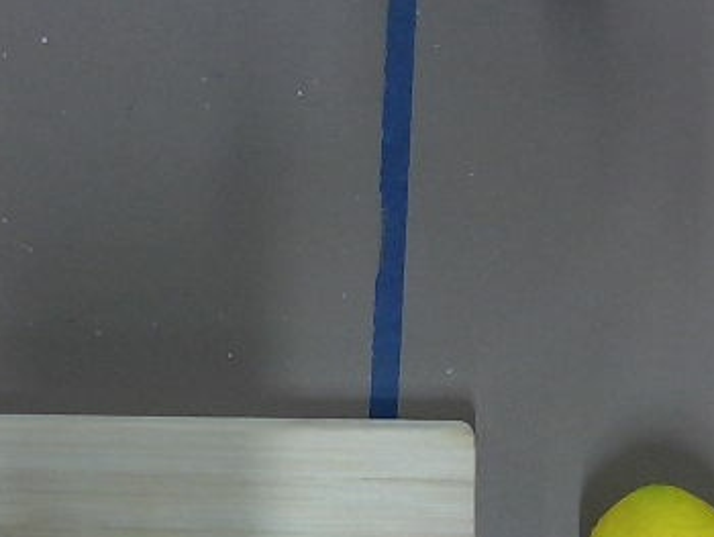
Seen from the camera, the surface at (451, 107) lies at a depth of 32.5 centimeters.
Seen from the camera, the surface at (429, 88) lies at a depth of 32.5 centimeters.
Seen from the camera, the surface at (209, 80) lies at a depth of 33.1 centimeters.
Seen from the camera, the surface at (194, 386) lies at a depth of 33.4 centimeters.
